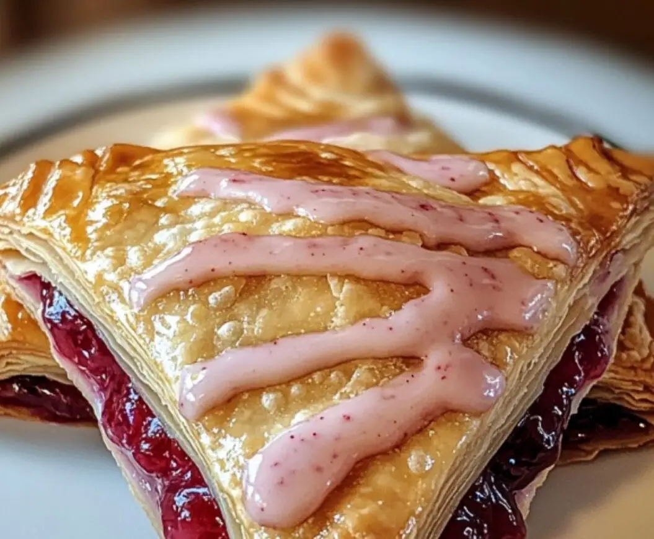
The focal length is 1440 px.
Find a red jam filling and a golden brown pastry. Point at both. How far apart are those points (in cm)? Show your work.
Red jam filling: at (132, 423), depth ≈ 23.6 cm
Golden brown pastry: at (320, 106), depth ≈ 32.3 cm
Offset across the image ≈ 6.9 cm
Depth offset = 32.3 - 23.6 = 8.7 cm
Total distance = √(offset across the image² + depth offset²) = √(6.9² + 8.7²) = 11.1 cm
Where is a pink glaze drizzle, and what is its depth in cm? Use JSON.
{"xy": [395, 335], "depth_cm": 22.1}
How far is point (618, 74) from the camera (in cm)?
37.1
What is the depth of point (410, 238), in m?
0.232
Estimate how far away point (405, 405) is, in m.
0.216
